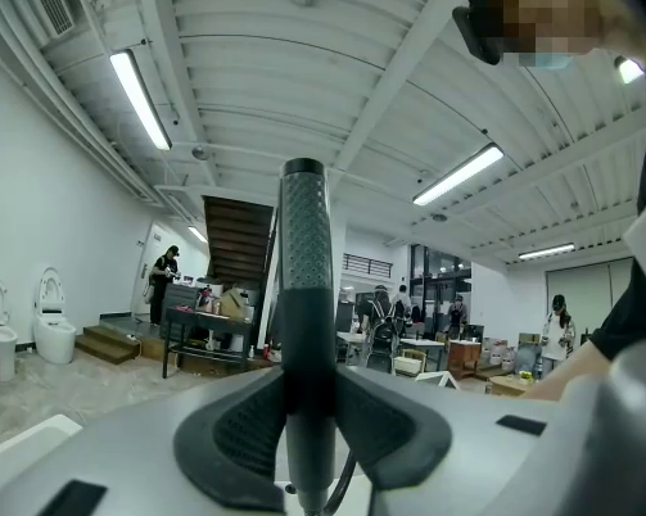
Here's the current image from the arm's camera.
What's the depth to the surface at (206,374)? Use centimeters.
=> 198.2
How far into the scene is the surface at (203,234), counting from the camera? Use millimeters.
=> 4315
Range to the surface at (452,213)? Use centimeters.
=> 265.1
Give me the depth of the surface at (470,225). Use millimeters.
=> 3006
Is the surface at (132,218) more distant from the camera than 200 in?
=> No
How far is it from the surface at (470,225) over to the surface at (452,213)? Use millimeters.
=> 739
